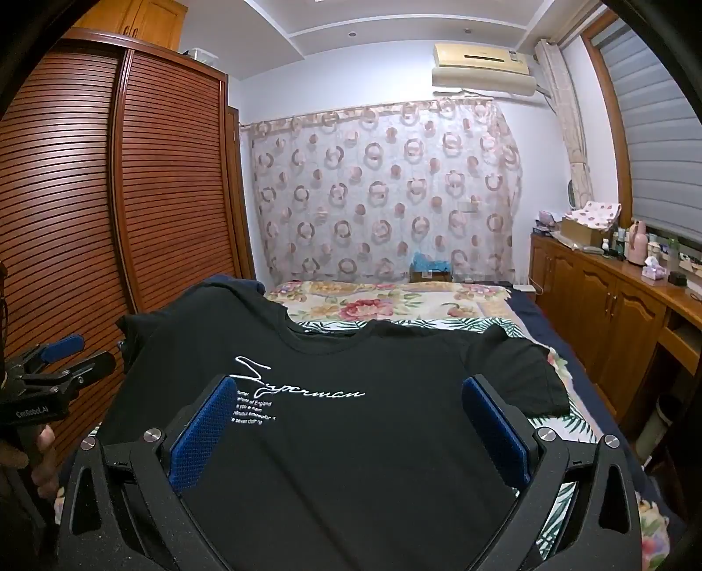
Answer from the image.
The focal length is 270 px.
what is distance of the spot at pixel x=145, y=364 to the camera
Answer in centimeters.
32.5 centimeters
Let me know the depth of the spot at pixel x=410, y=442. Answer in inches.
10.0 inches
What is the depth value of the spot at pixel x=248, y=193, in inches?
88.8 inches
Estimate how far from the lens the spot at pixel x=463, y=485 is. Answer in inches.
7.6 inches
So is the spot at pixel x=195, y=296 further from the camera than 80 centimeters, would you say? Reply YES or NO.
NO
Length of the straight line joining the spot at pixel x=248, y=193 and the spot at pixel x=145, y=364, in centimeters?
229.3 centimeters
